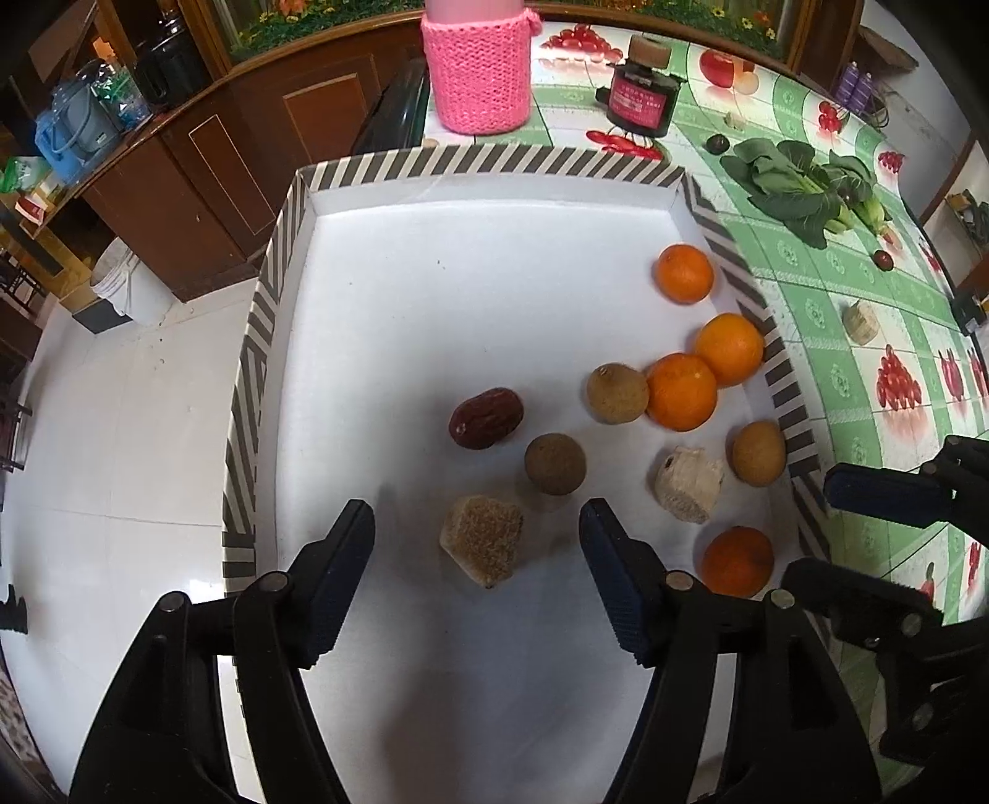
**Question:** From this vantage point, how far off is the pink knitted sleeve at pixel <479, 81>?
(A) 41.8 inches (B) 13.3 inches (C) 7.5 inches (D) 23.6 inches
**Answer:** C

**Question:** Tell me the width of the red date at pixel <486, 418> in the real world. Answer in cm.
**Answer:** 1.8 centimeters.

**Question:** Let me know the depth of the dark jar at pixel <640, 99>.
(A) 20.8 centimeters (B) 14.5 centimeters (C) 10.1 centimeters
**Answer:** A

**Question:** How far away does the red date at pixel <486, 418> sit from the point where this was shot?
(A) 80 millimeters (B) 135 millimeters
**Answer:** B

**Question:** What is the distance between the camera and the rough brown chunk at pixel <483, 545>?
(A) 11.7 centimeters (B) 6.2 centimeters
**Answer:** A

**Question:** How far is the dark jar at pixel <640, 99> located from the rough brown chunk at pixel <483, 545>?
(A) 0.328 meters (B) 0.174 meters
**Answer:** A

